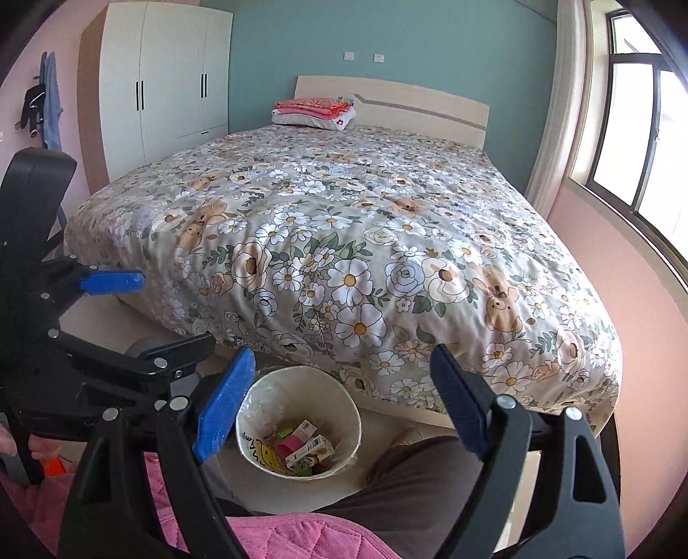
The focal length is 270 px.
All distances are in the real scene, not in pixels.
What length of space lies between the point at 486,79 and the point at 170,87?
9.040 ft

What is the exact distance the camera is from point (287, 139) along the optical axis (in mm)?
1400

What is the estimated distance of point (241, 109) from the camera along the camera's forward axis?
2.30 metres

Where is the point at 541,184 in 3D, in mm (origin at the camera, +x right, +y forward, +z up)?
(1579, 1532, 770)

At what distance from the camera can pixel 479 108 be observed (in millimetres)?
1663

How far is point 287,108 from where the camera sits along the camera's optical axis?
1767 mm

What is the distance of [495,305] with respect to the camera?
36.7cm

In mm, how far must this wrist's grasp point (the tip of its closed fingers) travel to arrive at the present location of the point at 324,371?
439

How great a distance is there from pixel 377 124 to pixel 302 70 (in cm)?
95.7

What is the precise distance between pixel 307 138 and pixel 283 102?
0.77 meters

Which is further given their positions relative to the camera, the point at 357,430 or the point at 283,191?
the point at 283,191

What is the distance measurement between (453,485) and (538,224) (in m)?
0.82

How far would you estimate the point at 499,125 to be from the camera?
1.69 metres

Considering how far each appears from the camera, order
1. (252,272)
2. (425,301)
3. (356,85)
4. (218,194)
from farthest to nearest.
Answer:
1. (356,85)
2. (218,194)
3. (252,272)
4. (425,301)

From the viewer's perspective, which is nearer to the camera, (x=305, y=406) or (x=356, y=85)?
(x=305, y=406)

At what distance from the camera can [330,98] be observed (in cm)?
198.4

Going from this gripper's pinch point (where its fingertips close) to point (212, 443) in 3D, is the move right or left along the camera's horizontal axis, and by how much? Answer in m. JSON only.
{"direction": "left", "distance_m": 0.045}

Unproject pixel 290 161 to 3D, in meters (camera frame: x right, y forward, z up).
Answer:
(-0.186, 0.888, 0.444)

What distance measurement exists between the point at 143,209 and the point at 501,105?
2.54 metres

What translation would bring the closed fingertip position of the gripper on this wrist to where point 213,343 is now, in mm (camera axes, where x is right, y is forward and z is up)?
(-78, 14, -1)

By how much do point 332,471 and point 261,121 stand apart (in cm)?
295.8

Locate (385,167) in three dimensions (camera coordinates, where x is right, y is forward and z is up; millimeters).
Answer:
(166, 920, 432)

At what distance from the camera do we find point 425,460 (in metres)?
0.30

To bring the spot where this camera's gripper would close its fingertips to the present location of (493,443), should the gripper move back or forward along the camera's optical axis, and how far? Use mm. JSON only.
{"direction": "back", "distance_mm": 65}

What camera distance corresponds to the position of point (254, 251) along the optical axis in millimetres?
440

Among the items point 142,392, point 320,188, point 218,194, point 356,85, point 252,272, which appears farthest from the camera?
point 356,85
